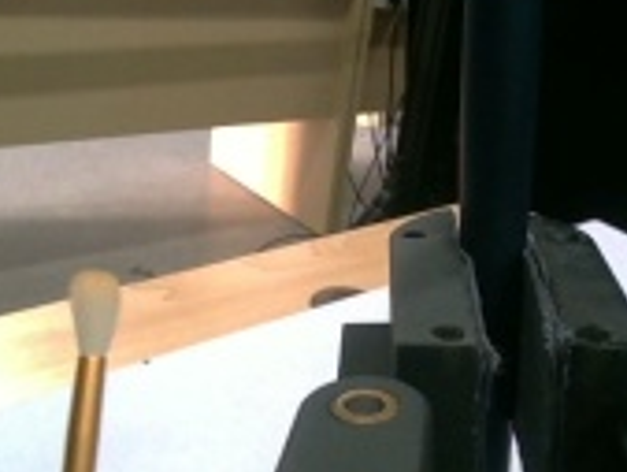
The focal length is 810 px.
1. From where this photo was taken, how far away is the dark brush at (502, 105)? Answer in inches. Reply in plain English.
Seen from the camera, the dark brush at (502, 105) lies at a depth of 3.7 in.
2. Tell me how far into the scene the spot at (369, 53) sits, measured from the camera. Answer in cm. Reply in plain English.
Seen from the camera, the spot at (369, 53) lies at a depth of 191.3 cm.
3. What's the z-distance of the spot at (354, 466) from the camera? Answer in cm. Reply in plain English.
The spot at (354, 466) has a depth from the camera of 6.4 cm.
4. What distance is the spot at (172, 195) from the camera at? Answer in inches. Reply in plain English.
The spot at (172, 195) is at a depth of 89.7 in.
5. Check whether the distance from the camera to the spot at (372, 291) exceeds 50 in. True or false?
false
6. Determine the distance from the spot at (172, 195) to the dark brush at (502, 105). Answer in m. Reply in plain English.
Measured in 3D, the distance from the spot at (172, 195) to the dark brush at (502, 105) is 2.224 m.
